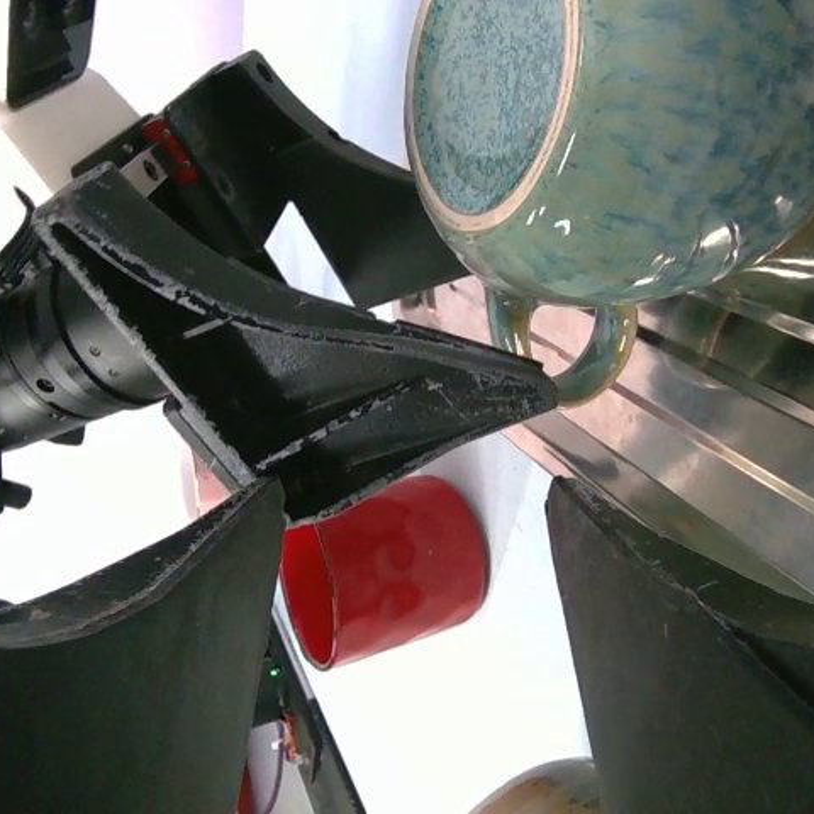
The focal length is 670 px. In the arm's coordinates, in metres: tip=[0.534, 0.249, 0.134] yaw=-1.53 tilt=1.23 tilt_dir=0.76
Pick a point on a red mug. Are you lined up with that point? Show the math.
Red mug: at (385, 575)
Where the gripper would land if lowered straight down: (741, 435)
Offset right in the image ~ -0.137 m
Offset up in the image ~ -0.078 m
Image right, in the arm's axes = (cos(yaw), sin(yaw)) = (cos(-1.53), sin(-1.53)) = (0.041, -0.999)
Image up, in the arm's axes = (-sin(yaw), cos(yaw)) = (0.999, 0.041)
Move = offset right * image right + offset up * image up = -0.137 * (0.041, -0.999) + (-0.078) * (0.999, 0.041) = (-0.084, 0.134) m
Goal = tip + move = (0.534, 0.249) + (-0.084, 0.134) = (0.450, 0.383) m
Length of the move = sqrt((-0.084)**2 + 0.134**2) = 0.158 m
Lined up (within 0.02 m)? 0.158 >= 0.02, so no
